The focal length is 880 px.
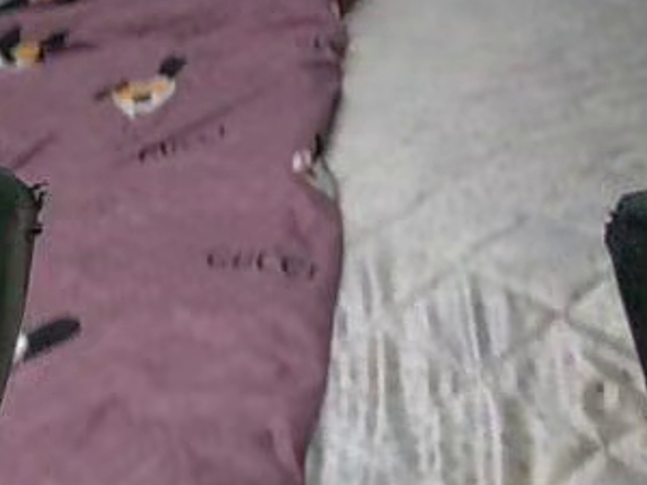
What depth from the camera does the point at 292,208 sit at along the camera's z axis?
788 mm

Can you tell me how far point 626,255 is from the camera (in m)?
0.10

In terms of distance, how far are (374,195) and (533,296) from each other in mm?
206

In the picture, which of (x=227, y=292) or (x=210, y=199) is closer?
(x=227, y=292)

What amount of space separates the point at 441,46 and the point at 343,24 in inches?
5.66

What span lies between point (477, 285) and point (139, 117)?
18.73 inches

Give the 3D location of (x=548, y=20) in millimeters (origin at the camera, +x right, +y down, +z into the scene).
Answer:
(282, -279, 1098)

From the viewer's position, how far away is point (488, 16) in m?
1.14

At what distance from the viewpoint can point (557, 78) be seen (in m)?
0.96

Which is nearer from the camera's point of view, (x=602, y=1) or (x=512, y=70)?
(x=512, y=70)

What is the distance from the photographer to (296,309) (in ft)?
2.24

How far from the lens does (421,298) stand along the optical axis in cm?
69.6

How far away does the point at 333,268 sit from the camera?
736 millimetres

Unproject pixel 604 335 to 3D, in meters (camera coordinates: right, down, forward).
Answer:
(0.195, 0.063, 0.633)

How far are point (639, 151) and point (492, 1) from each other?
17.53 inches

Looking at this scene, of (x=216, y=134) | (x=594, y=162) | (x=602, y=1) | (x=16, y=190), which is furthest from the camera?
(x=602, y=1)

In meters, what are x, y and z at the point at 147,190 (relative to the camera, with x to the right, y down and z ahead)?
(-0.175, -0.052, 0.861)

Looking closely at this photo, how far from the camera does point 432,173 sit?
84.6cm

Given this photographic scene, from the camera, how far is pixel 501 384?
61.0 cm

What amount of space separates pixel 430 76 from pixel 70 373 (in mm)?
562

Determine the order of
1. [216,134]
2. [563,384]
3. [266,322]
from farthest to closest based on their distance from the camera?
1. [216,134]
2. [266,322]
3. [563,384]

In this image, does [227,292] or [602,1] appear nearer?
[227,292]

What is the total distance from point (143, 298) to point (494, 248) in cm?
29.1
